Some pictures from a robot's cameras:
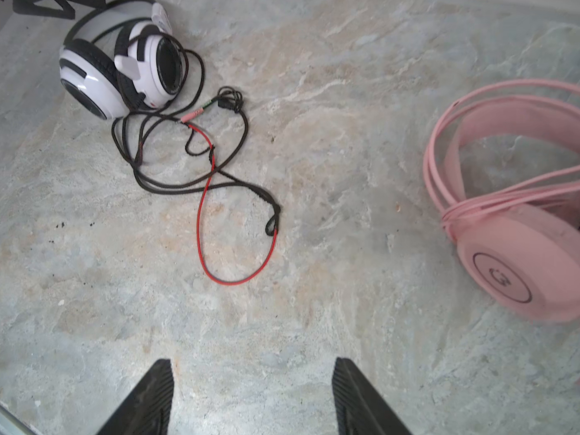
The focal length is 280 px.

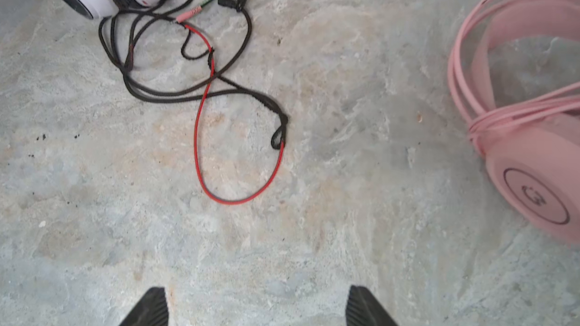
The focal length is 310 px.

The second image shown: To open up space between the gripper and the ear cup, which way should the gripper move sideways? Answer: left
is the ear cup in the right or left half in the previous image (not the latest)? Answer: right
